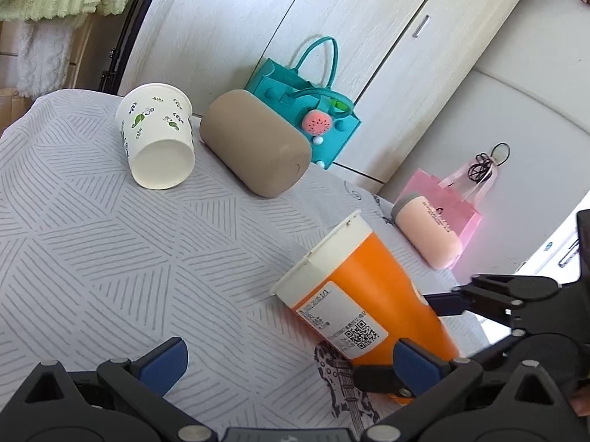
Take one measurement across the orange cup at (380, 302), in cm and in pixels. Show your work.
Actual size ≈ 6.6 cm
Edges: (329, 342), (410, 280)
Size in the image = sqrt((410 - 329)^2 + (342 - 280)^2) = 102 px
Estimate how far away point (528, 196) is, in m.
0.718
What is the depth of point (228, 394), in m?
0.159
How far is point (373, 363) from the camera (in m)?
0.189
